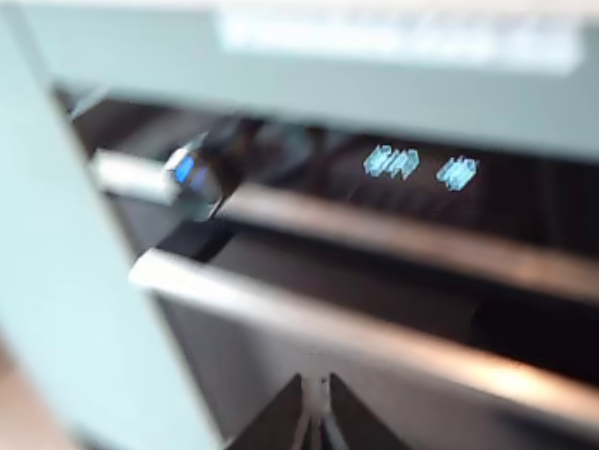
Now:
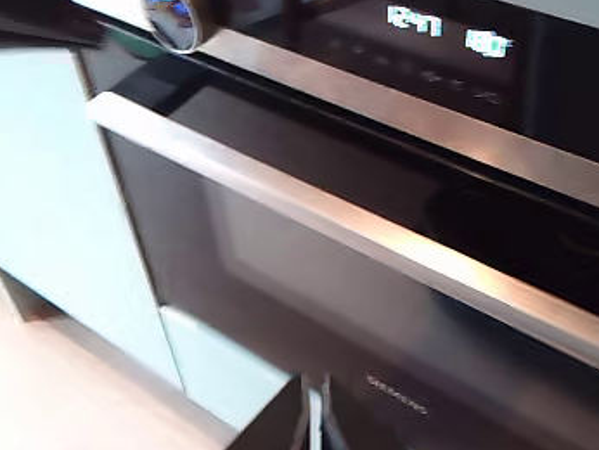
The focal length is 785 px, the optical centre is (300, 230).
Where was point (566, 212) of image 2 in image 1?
[558, 306]
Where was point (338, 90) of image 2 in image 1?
[342, 227]
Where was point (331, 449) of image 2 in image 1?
on the gripper
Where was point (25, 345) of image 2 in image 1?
out of view
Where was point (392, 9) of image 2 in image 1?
[372, 156]
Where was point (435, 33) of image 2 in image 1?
[411, 171]
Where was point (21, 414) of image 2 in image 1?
out of view
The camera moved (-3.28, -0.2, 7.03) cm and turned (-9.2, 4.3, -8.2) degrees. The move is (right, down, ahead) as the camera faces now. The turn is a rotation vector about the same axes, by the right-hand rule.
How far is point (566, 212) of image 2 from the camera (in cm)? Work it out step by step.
In image 1: (558, 306)
Lens distortion: small
Without the rotation = (558, 306) rotated by (9.2, -4.3, 8.2) degrees = (489, 211)
Disparity in x = 489 - 566 = -77 px
Pixels from centre = 489 - 300 = 189 px
Depth = (focal length * move right - pixels from centre * move ahead) / disparity = (785 * (-3.28) - 189 * 7.03) / (-77) = (-2574.8 - 1328.67) / (-77) = -3903.47 / (-77) = 50.7 cm
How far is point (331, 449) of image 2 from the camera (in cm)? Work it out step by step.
In image 1: it moves with the camera, so can't triangulate
Depth by eye ~ 10.6 cm
